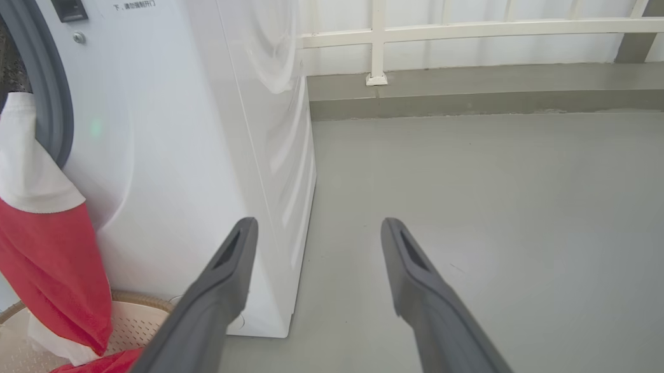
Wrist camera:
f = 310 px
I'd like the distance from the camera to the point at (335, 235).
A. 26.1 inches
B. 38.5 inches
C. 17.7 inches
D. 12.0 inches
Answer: A. 26.1 inches
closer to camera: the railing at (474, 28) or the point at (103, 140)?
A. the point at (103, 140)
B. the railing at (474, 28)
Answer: A. the point at (103, 140)
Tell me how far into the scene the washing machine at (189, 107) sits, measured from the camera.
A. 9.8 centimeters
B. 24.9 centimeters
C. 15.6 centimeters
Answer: B. 24.9 centimeters
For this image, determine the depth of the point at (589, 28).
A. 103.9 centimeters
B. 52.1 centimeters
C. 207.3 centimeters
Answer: A. 103.9 centimeters
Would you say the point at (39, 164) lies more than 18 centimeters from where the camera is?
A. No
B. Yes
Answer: B. Yes
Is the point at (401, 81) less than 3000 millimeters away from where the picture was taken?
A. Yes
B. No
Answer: A. Yes
